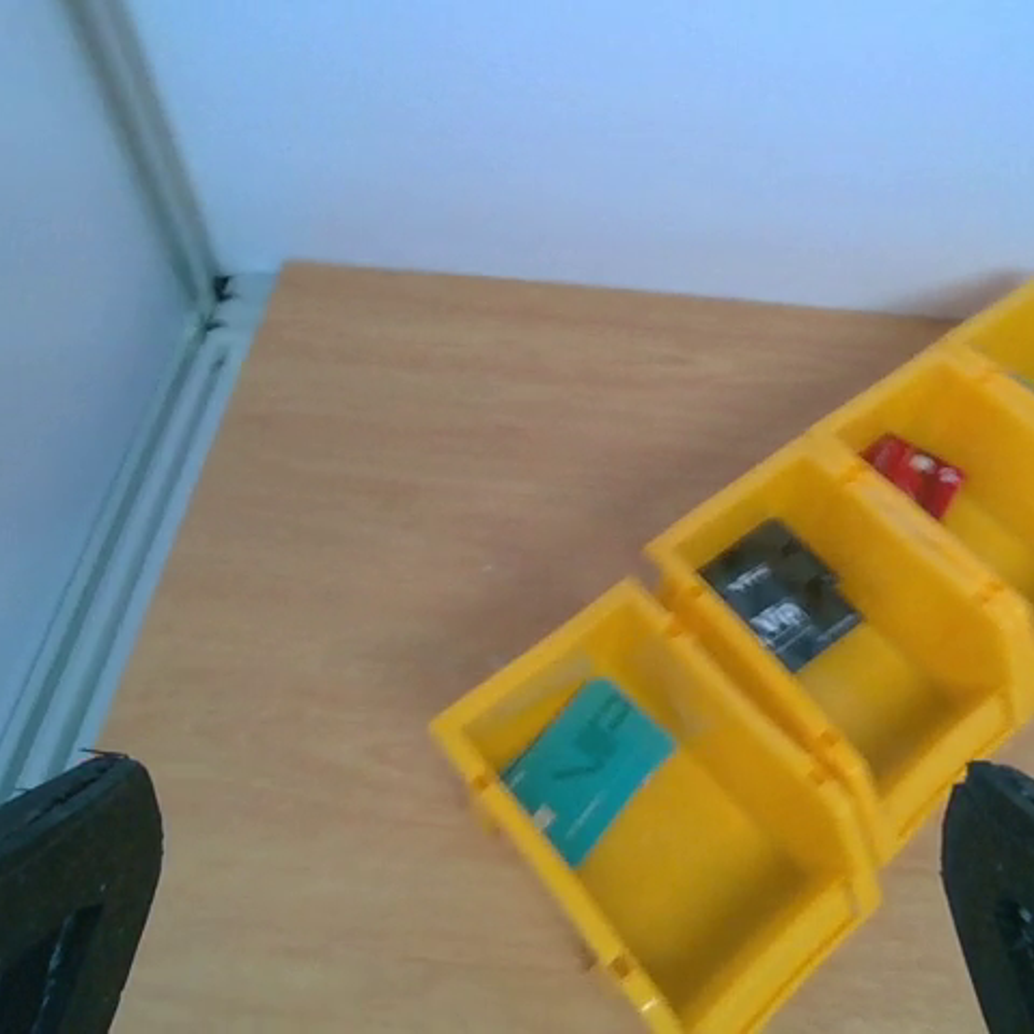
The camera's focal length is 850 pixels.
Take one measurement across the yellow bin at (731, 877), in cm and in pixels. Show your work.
Physical size ≈ 17.7 cm
Edges: (540, 645), (800, 977)
Size in the image = sqrt((800 - 540)^2 + (977 - 645)^2) = 422 px
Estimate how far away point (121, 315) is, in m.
0.549
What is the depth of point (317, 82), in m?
0.512
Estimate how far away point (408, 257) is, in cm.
62.0
